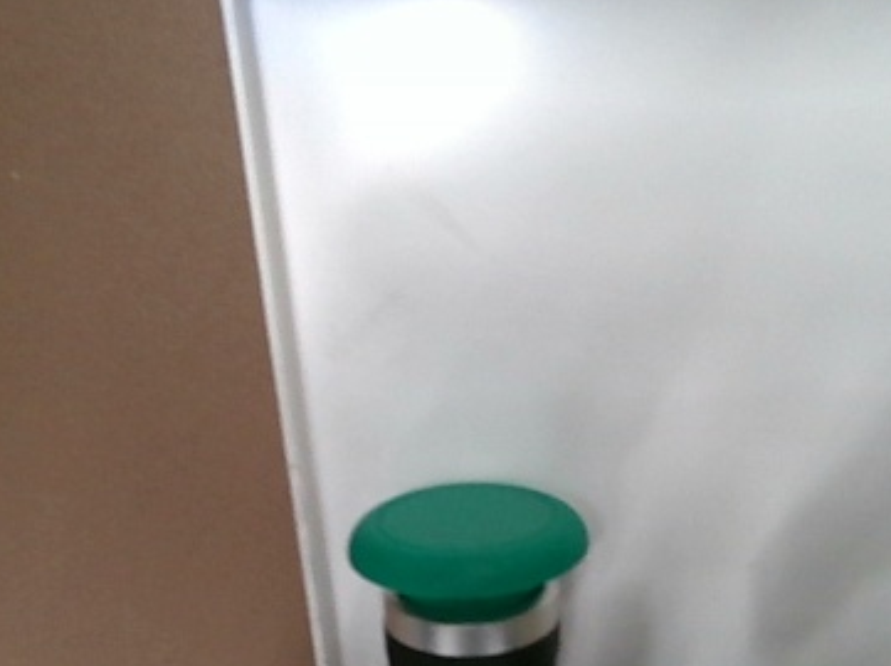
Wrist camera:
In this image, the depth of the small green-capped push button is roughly 15 centimetres.
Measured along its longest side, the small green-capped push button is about 4 centimetres.
